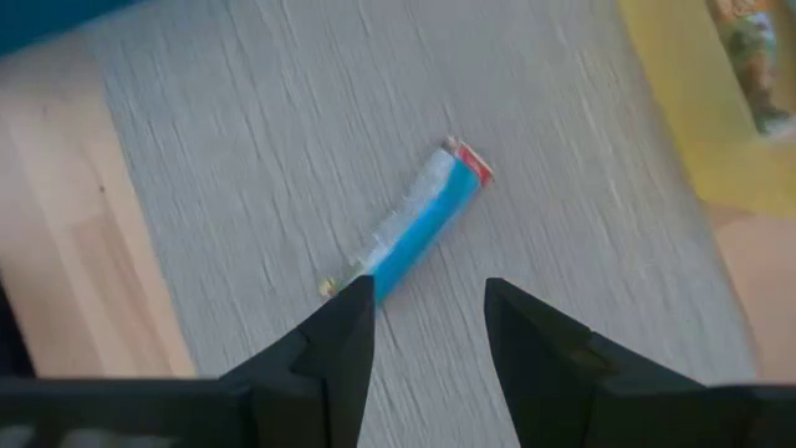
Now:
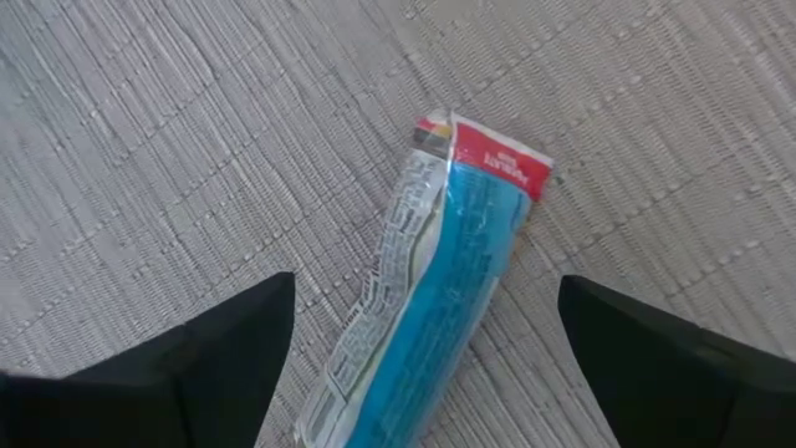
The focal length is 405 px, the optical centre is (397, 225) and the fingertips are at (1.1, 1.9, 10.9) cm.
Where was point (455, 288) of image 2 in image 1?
[444, 207]
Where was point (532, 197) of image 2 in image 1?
[482, 182]
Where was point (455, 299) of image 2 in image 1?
[443, 211]
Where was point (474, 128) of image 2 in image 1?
[467, 148]
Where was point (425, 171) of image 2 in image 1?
[444, 158]
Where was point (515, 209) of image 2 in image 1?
[474, 185]
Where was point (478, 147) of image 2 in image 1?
[466, 156]
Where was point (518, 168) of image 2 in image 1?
[479, 169]
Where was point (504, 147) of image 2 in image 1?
[476, 159]
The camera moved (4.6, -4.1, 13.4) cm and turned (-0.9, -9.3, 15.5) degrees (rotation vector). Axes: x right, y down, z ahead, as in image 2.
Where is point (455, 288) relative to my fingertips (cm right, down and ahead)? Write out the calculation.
Same point in image 1: (444, 207)
Lens distortion: small
Corrected for the turn = (444, 207) rotated by (0.9, 9.3, -15.5) degrees = (504, 179)
Shift in y = 179 - 288 = -109 px
Pixels from centre = 179 - 225 = -46 px
Depth = (focal length * move down - pixels from centre * move ahead) / shift = (405 * (-4.1) - (-46) * 13.4) / (-109) = (-1660.5 - (-616.4)) / (-109) = -1044.1 / (-109) = 9.6 cm
Right of the camera = (x - centre x) * depth / focal length = (455 - 397) * 9.6 / 405 = 1.4 cm
Down from the camera = (y - centre y) * depth / focal length = (288 - 225) * 9.6 / 405 = 1.5 cm
Offset = (right, down, depth) - fingertips = (1.4, 1.5, 9.6) - (1.1, 1.9, 10.9) = (0.3, -0.4, -1.3) cm
Between the fingers? yes
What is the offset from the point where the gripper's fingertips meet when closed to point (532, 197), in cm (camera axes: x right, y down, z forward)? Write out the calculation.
Same point in image 1: (482, 182)
Lens distortion: small
Corrected for the turn = (482, 182) rotated by (0.9, 9.3, -15.5) degrees = (537, 142)
Shift in y = 142 - 197 = -55 px
Pixels from centre = 142 - 225 = -83 px
Depth = (focal length * move down - pixels from centre * move ahead) / shift = (405 * (-4.1) - (-83) * 13.4) / (-55) = (-1660.5 - (-1112.2)) / (-55) = -548.3 / (-55) = 10.0 cm
Right of the camera = (x - centre x) * depth / focal length = (532 - 397) * 10.0 / 405 = 3.3 cm
Down from the camera = (y - centre y) * depth / focal length = (197 - 225) * 10.0 / 405 = -0.7 cm
Offset = (right, down, depth) - fingertips = (3.3, -0.7, 10.0) - (1.1, 1.9, 10.9) = (2.2, -2.6, -0.9) cm
Between the fingers? no
